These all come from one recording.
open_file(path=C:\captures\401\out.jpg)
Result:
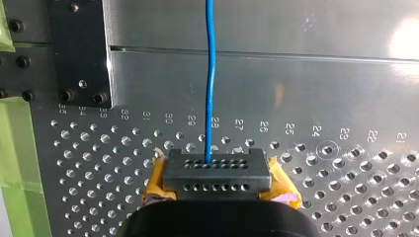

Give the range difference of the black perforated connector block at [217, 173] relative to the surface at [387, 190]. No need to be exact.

-122 millimetres

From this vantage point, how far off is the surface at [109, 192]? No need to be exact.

290 millimetres

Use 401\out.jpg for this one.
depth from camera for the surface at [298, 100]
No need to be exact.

226 millimetres

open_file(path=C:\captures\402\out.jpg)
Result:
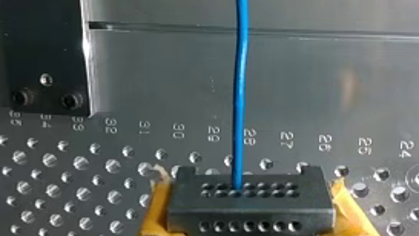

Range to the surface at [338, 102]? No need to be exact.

229 millimetres

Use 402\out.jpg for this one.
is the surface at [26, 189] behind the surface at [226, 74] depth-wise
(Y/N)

Y

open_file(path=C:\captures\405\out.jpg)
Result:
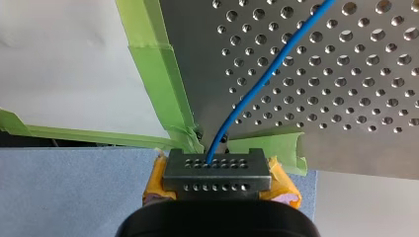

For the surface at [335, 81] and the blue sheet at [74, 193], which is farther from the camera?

the blue sheet at [74, 193]

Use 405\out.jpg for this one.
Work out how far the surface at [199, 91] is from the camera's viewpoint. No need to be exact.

292 millimetres

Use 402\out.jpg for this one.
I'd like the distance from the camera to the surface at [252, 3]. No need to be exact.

227 millimetres

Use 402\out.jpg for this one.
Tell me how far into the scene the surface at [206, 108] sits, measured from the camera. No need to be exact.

248 millimetres

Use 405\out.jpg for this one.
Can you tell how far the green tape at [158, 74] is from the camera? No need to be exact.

291 millimetres

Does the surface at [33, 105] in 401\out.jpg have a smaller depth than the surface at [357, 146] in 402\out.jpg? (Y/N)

N

